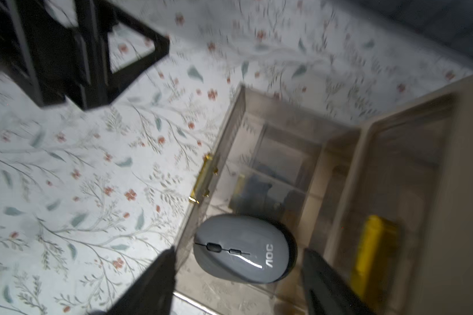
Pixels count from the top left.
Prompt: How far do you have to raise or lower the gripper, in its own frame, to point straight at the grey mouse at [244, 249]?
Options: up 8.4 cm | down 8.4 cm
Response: down 8.4 cm

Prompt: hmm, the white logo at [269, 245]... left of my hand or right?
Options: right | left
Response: right

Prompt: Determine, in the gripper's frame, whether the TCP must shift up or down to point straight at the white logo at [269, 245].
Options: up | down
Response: down

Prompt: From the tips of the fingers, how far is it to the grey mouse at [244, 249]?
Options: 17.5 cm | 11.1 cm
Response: 11.1 cm

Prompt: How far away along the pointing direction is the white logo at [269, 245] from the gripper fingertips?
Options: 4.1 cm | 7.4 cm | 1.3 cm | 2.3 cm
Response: 7.4 cm

